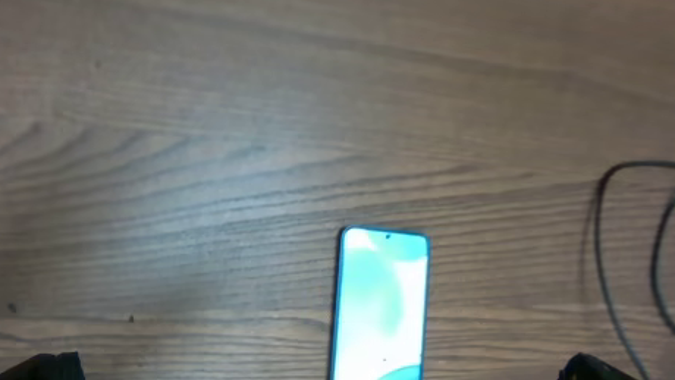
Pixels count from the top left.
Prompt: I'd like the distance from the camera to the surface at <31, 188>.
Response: 277 mm

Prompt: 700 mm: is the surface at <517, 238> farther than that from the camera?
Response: no

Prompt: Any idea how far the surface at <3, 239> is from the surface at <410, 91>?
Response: 310 mm

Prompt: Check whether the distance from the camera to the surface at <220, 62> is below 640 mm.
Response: yes

